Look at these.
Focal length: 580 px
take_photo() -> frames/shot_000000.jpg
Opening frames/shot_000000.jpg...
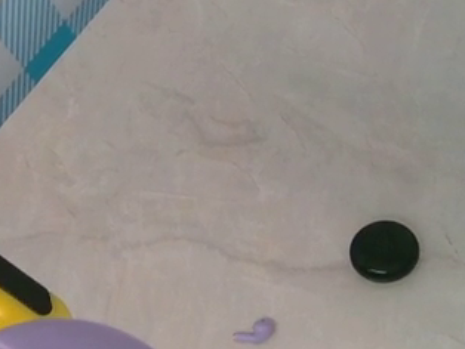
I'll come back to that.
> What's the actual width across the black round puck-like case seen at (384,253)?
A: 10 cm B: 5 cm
B
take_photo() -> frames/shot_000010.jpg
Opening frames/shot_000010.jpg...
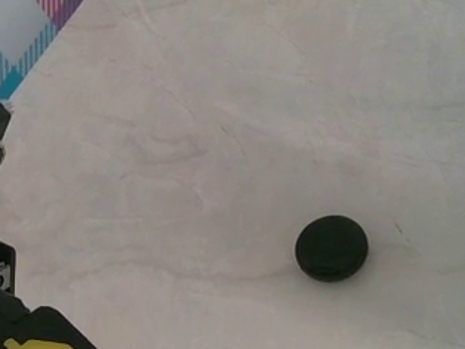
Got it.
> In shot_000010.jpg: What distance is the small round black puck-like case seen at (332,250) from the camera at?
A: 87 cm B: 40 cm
B
